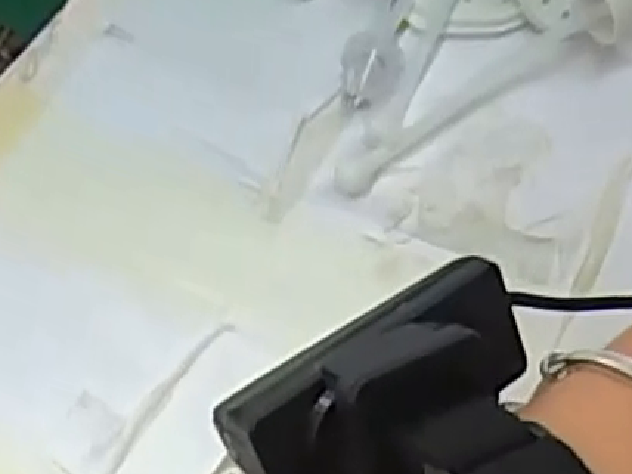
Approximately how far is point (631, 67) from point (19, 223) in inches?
9.44

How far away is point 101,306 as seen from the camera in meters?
0.340

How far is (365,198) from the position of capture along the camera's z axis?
1.213 ft

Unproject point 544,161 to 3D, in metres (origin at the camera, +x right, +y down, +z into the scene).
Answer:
(0.086, -0.028, 0.386)

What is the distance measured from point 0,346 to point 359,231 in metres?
0.126

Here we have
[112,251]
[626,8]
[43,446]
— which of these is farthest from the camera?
[626,8]

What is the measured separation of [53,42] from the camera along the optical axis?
406 millimetres

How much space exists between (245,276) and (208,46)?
10.9 centimetres

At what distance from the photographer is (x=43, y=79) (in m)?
0.396

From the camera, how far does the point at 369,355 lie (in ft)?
0.703

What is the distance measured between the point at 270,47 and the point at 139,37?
2.04 inches

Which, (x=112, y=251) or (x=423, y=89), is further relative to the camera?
(x=423, y=89)

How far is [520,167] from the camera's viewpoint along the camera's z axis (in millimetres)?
384

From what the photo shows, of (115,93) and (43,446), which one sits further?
(115,93)

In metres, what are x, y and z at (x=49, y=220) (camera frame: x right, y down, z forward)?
(-0.092, -0.006, 0.359)

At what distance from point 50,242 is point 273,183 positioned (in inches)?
3.16

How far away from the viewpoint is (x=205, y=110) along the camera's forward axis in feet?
1.282

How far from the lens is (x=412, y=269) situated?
353 millimetres

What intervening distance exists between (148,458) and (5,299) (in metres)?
0.076

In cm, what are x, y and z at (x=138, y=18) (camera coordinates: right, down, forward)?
(-7.0, -8.6, 41.1)

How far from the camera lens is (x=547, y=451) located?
0.617 ft

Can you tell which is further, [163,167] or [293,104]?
[293,104]

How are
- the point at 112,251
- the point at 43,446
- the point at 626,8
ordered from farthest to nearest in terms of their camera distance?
the point at 626,8 → the point at 112,251 → the point at 43,446
